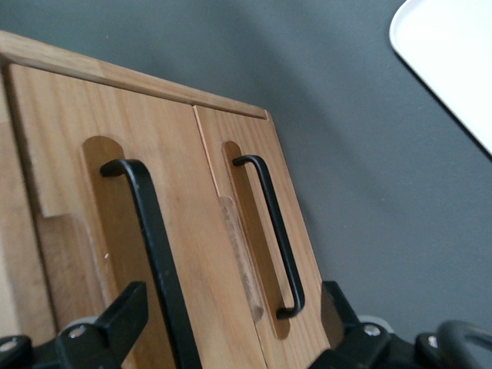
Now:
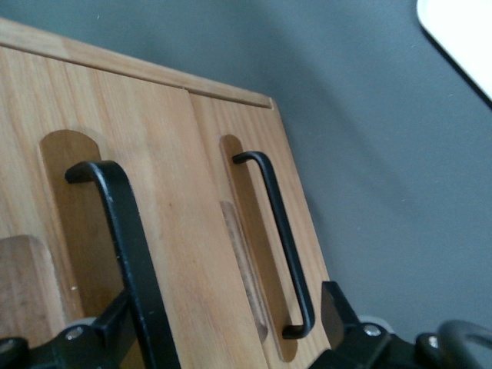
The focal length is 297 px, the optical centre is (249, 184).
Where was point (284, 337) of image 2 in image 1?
[277, 318]
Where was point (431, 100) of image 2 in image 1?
[404, 112]
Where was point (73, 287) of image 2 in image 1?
[106, 255]
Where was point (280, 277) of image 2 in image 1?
[272, 266]
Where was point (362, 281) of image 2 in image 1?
[348, 274]
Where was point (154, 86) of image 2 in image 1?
[165, 101]
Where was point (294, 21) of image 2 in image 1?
[286, 42]
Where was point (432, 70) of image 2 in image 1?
[404, 86]
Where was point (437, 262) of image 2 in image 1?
[413, 255]
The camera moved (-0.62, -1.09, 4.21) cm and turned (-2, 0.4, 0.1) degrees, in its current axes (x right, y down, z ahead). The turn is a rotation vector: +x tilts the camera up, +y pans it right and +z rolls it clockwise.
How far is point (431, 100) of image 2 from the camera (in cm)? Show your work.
Same point in image 1: (404, 112)
Lens distortion: small
Corrected for the turn = (404, 112) rotated by (2, -0.4, -0.1) degrees = (403, 101)
Disparity in x = 403 − 431 = -28 px
Pixels from centre = 403 − 249 = 154 px
Depth = (focal length × move right − pixels from centre × move ahead) ÷ disparity = (297 × (-0.62) − 154 × 4.21) ÷ (-28) = (-184.14 − 648.34) ÷ (-28) = -832.48 ÷ (-28) = 29.7 cm
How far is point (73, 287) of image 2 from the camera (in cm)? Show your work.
Same point in image 1: (106, 255)
Lens distortion: small
Corrected for the turn = (106, 255) rotated by (2, -0.4, -0.1) degrees = (105, 245)
Disparity in y = 245 − 287 = -42 px
Pixels from centre = 245 − 184 = 61 px
Depth = (focal length × move down − pixels from centre × move ahead) ÷ disparity = (297 × (-1.09) − 61 × 4.21) ÷ (-42) = (-323.73 − 256.81) ÷ (-42) = -580.54 ÷ (-42) = 13.8 cm
